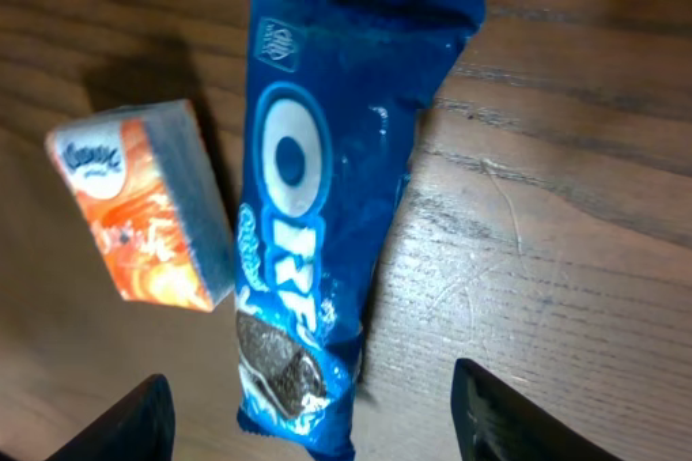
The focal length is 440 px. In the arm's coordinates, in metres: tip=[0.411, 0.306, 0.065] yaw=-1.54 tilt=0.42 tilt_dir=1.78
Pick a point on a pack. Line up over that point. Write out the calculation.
Pack: pixel (318, 245)
Spot straight below the gripper: (359, 300)
Error right in the image ≈ -0.010 m
Error up in the image ≈ 0.019 m
Image right, in the arm's axes = (cos(yaw), sin(yaw)) = (cos(-1.54), sin(-1.54)) = (0.031, -1.000)
Image up, in the arm's axes = (-sin(yaw), cos(yaw)) = (1.000, 0.031)
Move = error right × image right + error up × image up = -0.010 × (0.031, -1.000) + 0.019 × (1.000, 0.031) = (0.019, 0.011) m
Goal = tip + move = (0.411, 0.306) + (0.019, 0.011) = (0.430, 0.317) m
Distance to move = √(0.019² + 0.011²) = 0.022 m
Lined up to begin with (within 0.02 m)? 0.022 ≥ 0.02, so no
